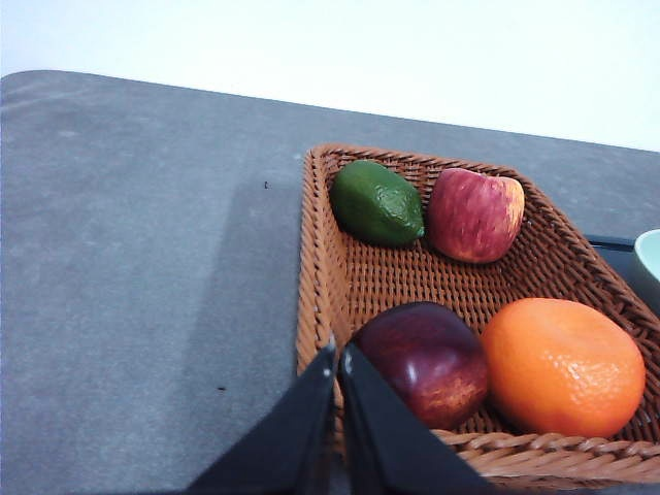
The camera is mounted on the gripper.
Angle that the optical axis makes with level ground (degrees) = 33 degrees
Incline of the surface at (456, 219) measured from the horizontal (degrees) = 79 degrees
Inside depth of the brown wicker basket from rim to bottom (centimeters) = 5 cm
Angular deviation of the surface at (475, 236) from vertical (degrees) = 8 degrees
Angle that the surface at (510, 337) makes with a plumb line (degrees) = 48 degrees
